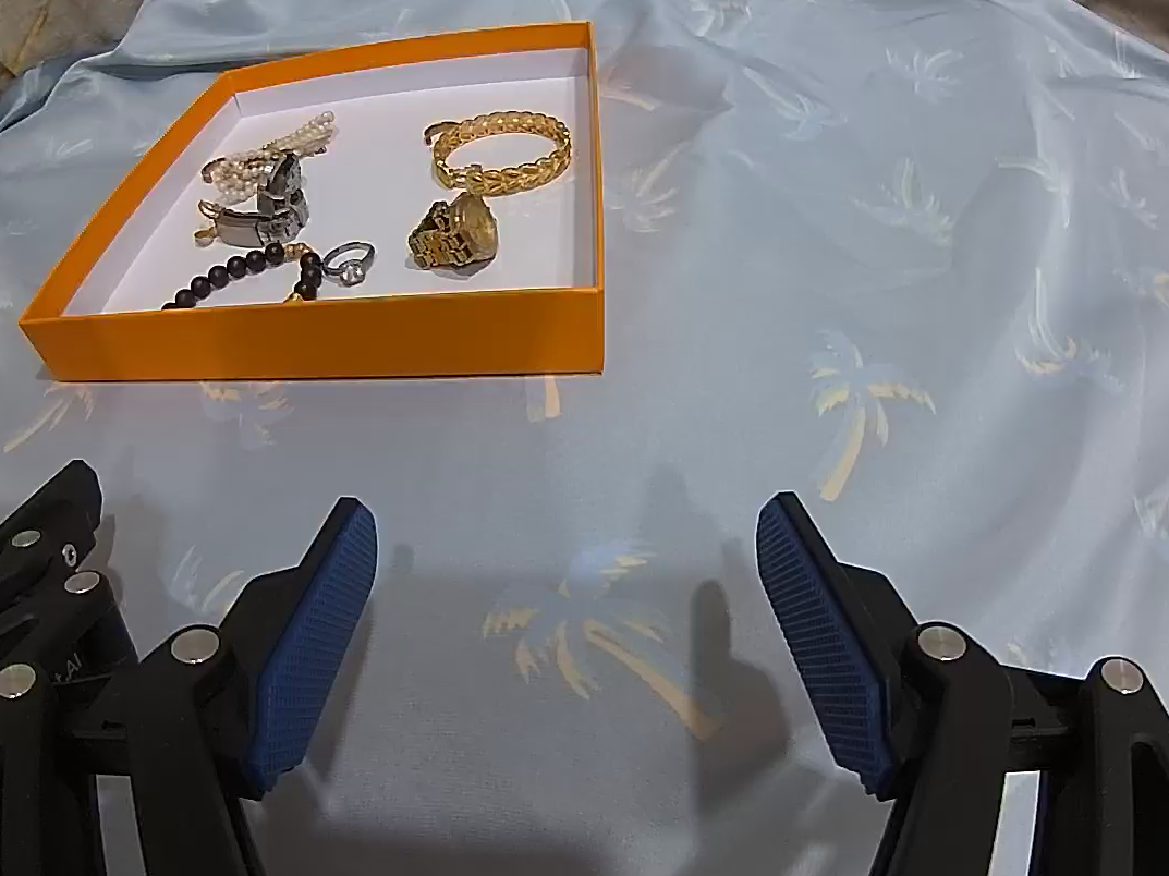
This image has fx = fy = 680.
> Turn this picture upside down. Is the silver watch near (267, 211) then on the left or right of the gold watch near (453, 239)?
right
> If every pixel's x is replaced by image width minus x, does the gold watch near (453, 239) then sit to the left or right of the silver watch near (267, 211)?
left
